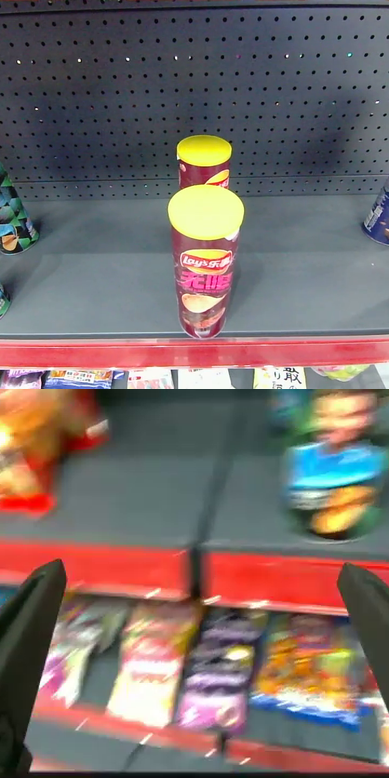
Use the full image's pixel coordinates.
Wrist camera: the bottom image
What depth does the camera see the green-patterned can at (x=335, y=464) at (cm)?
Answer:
20.7
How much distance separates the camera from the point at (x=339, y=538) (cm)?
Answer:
24.1
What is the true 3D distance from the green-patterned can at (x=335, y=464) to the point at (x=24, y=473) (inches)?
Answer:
10.2
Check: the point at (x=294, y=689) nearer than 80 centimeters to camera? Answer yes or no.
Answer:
yes
